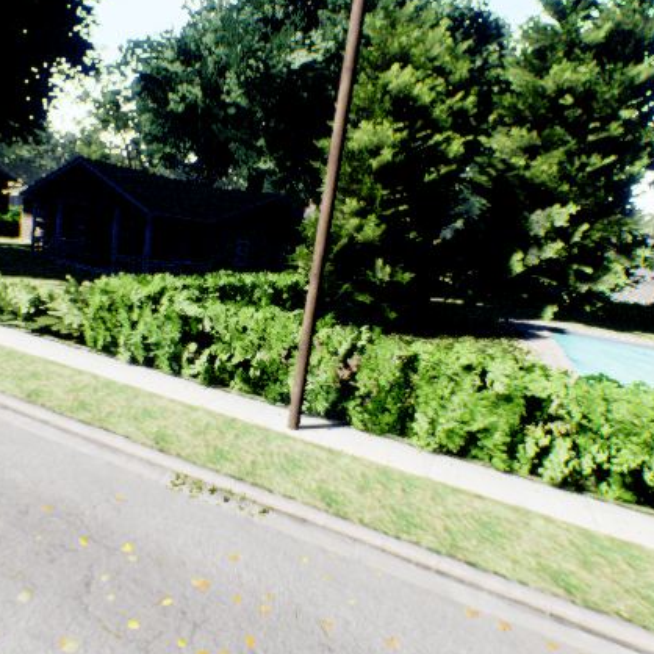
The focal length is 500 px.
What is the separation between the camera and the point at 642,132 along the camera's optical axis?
35.9m

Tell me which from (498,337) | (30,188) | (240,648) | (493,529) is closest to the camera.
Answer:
(240,648)

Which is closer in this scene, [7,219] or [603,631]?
[603,631]

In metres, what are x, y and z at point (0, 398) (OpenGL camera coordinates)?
(-5.37, -1.18, -7.61)

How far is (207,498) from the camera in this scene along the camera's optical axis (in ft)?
20.2

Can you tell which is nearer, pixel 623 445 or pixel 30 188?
pixel 623 445

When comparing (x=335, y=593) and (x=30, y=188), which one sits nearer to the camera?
(x=335, y=593)

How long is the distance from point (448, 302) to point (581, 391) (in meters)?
33.0

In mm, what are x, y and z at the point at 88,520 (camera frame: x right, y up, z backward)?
(-2638, -2131, -5204)

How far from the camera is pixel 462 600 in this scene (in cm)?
529

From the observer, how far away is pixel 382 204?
21.0 metres

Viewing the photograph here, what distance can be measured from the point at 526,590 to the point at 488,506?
69.3 inches

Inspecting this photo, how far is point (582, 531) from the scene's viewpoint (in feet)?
23.1

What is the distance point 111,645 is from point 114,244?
79.3 ft

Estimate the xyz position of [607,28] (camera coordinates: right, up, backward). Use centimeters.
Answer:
(1818, 1964, -3580)

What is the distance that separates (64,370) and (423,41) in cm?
2124

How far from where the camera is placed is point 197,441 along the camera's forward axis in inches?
292

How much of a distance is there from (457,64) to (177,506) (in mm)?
33493

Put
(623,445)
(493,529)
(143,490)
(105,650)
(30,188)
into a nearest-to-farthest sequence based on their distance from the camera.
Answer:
(105,650) < (143,490) < (493,529) < (623,445) < (30,188)

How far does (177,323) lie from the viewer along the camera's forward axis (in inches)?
398

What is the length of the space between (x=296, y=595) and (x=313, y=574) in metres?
0.38

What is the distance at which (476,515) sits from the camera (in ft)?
22.6

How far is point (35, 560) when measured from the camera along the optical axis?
174 inches
